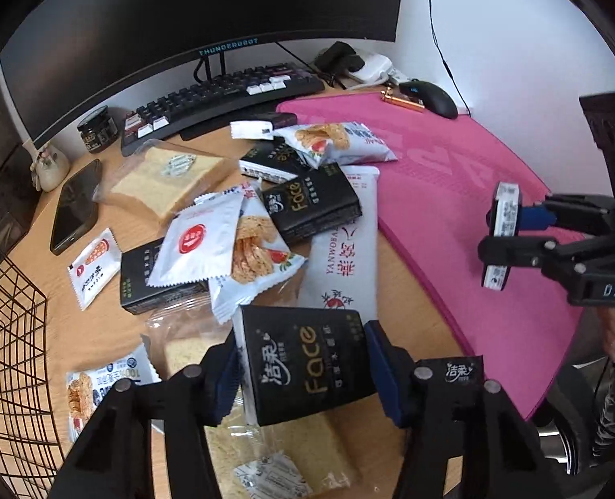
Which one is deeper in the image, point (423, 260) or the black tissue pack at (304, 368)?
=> Point (423, 260) is deeper.
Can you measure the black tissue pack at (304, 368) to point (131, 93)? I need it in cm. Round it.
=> ~48 centimeters
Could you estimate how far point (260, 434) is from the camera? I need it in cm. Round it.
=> Its depth is about 10 centimeters.
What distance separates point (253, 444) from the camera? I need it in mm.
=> 93 millimeters, roughly.
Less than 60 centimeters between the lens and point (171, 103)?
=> Yes
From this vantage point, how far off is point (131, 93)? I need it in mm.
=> Around 281 millimeters.
